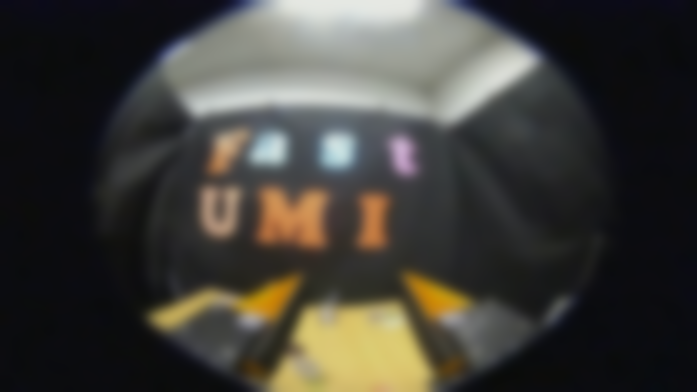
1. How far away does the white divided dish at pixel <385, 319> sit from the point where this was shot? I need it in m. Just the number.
0.589
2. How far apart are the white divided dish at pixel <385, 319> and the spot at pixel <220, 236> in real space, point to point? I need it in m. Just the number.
0.946
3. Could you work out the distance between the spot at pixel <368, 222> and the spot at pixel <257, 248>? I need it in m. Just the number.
0.570
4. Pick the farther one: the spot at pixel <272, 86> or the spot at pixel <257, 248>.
spot at pixel <272, 86>
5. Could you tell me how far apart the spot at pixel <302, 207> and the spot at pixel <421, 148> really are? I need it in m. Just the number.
0.814
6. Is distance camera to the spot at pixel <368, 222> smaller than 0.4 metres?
no
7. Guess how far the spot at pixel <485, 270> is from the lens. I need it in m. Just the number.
0.669
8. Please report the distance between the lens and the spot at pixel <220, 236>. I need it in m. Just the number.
0.761
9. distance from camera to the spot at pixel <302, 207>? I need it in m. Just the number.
0.822
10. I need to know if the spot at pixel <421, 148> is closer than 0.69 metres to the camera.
no
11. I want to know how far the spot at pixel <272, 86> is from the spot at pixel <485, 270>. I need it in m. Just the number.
2.387
